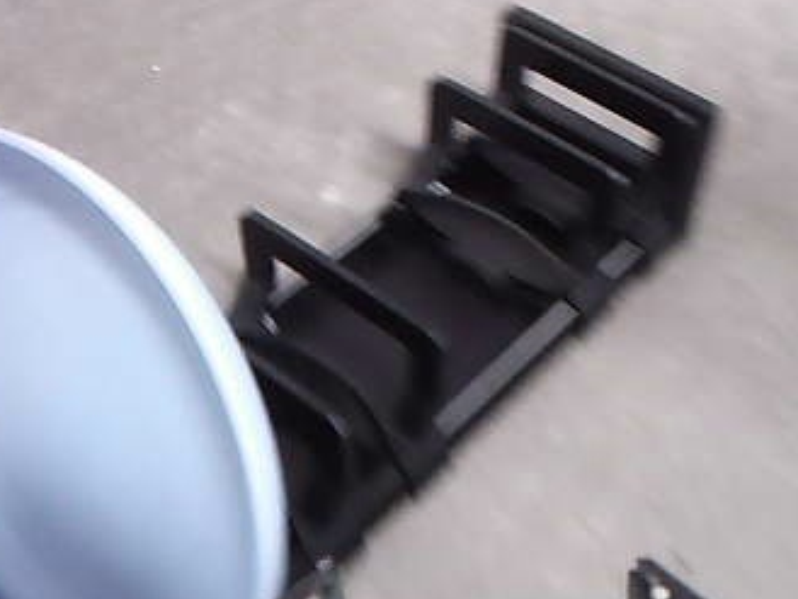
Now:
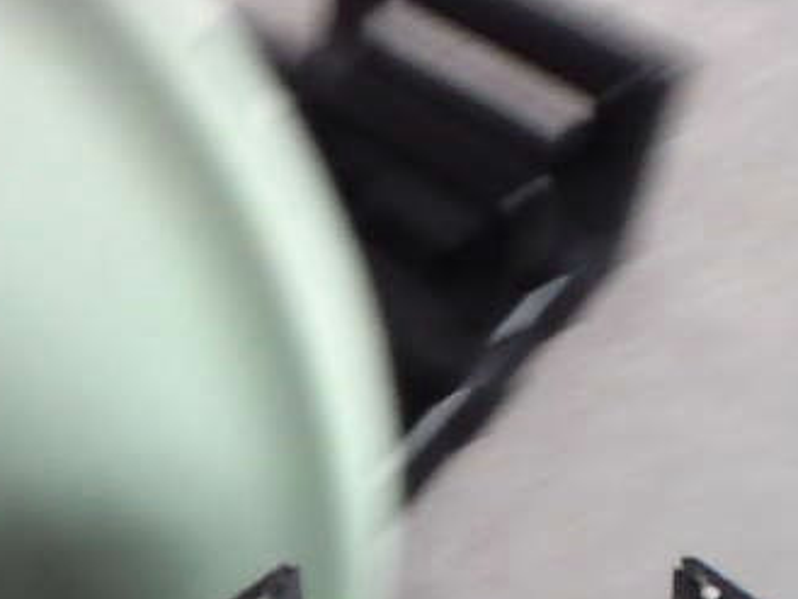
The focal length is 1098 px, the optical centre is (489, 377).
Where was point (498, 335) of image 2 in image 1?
[599, 268]
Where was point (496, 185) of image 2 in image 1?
[599, 177]
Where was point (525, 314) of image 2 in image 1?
[616, 264]
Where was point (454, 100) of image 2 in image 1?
[575, 130]
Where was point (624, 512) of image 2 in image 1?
[676, 389]
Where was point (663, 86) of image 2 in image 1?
[705, 120]
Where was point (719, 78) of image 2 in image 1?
[758, 129]
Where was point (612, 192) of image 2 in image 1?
[674, 190]
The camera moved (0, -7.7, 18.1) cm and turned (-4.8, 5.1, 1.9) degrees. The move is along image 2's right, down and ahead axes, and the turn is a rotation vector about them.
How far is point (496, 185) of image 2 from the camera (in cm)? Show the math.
Match in image 1: (599, 177)
Lens distortion: small
Corrected for the turn = (599, 177) rotated by (4.8, -5.1, -1.9) degrees = (494, 79)
Disparity in y = 79 − 185 = -106 px
Pixels from centre = 79 − 377 = -298 px
Depth = (focal length × move down − pixels from centre × move ahead) ÷ disparity = (1098 × (-7.7) − (-298) × 18.1) ÷ (-106) = (-8454.6 − (-5393.8)) ÷ (-106) = -3060.8 ÷ (-106) = 28.9 cm
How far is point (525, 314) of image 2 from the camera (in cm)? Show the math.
Match in image 1: (616, 264)
Lens distortion: small
Corrected for the turn = (616, 264) rotated by (4.8, -5.1, -1.9) degrees = (513, 168)
Disparity in y = 168 − 314 = -146 px
Pixels from centre = 168 − 377 = -209 px
Depth = (focal length × move down − pixels from centre × move ahead) ÷ disparity = (1098 × (-7.7) − (-209) × 18.1) ÷ (-146) = (-8454.6 − (-3782.9)) ÷ (-146) = -4671.7 ÷ (-146) = 32.0 cm
